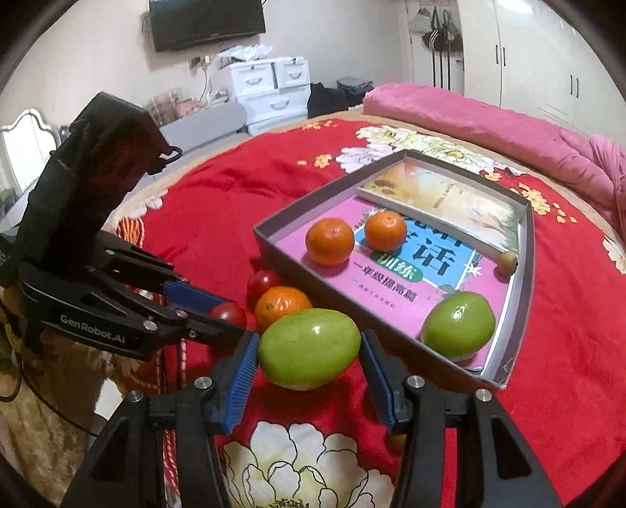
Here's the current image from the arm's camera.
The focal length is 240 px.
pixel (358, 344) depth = 10.8 centimeters
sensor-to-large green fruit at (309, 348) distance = 9.8 centimeters
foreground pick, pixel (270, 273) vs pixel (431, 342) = Pixel (431, 342)
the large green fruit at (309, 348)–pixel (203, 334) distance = 6.3 centimeters
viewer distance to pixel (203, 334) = 12.1 centimeters
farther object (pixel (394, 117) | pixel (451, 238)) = Pixel (394, 117)
